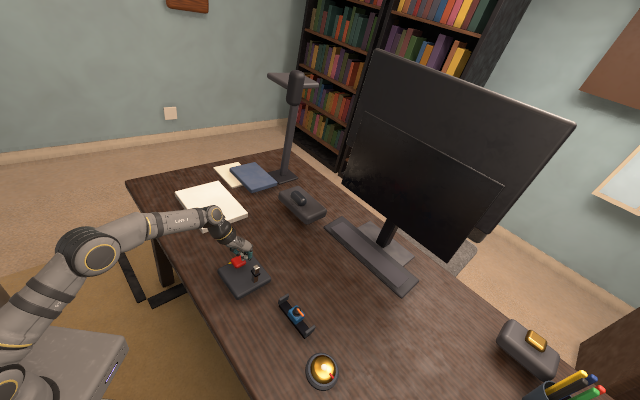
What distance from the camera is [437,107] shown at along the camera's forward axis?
0.877 metres

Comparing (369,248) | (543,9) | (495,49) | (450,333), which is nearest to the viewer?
(450,333)

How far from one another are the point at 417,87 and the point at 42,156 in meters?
3.026

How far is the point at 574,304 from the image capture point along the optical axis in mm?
2371

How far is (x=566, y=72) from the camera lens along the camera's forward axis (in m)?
2.241

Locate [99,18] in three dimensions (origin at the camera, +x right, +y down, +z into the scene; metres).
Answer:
(-1.680, -1.383, 2.119)

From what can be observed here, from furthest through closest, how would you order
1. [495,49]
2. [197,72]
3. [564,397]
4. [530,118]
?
[197,72]
[495,49]
[564,397]
[530,118]

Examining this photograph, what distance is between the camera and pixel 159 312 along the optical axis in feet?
5.137

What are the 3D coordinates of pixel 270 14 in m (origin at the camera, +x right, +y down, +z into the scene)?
(-0.529, -1.984, 2.975)

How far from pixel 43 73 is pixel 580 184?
14.373 ft

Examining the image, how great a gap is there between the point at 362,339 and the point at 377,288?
0.753 ft

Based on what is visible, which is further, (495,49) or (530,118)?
(495,49)

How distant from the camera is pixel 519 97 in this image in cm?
250.3

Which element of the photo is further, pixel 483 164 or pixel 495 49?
pixel 495 49

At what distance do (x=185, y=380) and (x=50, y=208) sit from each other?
1.638 m

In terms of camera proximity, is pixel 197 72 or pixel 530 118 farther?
pixel 197 72

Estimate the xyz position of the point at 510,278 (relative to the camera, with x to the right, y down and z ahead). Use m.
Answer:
(1.681, 0.693, 2.455)

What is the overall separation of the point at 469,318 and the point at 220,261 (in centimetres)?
98.8

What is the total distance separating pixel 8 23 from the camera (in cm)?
184.5

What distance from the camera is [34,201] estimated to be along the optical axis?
200.1 cm

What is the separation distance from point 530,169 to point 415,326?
25.16 inches

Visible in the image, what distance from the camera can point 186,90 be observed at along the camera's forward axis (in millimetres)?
2839

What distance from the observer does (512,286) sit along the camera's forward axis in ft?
7.808
